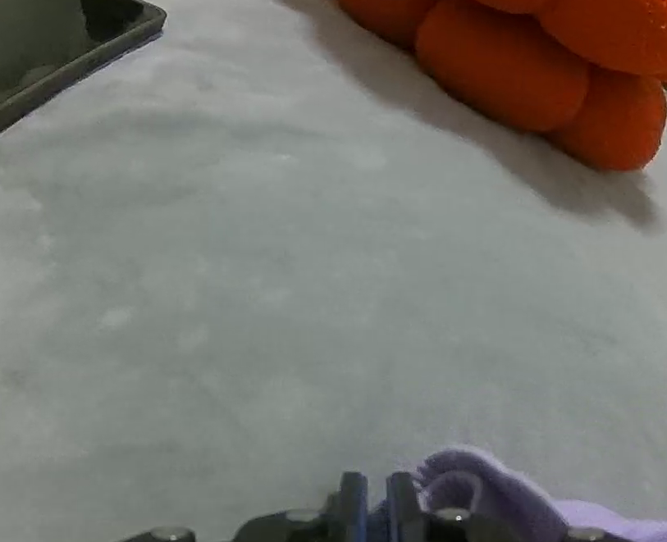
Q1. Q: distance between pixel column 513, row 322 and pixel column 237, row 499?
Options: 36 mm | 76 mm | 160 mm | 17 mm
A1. 160 mm

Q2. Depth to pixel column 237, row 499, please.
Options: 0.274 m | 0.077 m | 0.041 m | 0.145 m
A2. 0.145 m

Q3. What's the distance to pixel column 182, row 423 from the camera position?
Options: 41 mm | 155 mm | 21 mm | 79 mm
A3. 155 mm

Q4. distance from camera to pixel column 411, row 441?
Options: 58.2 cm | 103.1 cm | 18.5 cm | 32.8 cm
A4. 18.5 cm

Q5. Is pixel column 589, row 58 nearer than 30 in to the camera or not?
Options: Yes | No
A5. Yes

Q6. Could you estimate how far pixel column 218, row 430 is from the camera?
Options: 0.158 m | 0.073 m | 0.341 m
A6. 0.158 m

